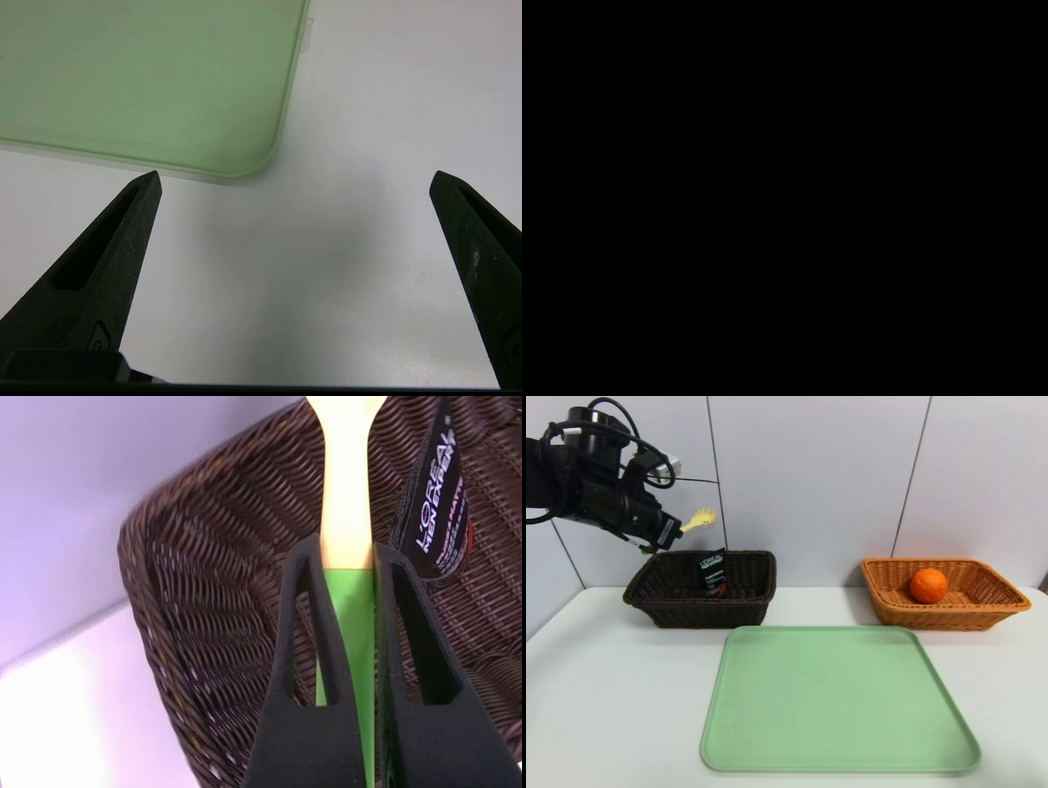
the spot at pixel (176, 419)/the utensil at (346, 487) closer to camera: the utensil at (346, 487)
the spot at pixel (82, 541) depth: 12.5 inches
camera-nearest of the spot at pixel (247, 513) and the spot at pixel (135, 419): the spot at pixel (135, 419)
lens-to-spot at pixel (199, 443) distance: 10.4 inches
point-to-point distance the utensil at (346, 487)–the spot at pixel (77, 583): 11.1 inches
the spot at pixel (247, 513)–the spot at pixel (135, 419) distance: 3.5 inches
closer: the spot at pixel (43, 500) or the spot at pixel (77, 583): the spot at pixel (43, 500)
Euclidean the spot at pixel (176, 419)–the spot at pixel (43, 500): 3.5 inches
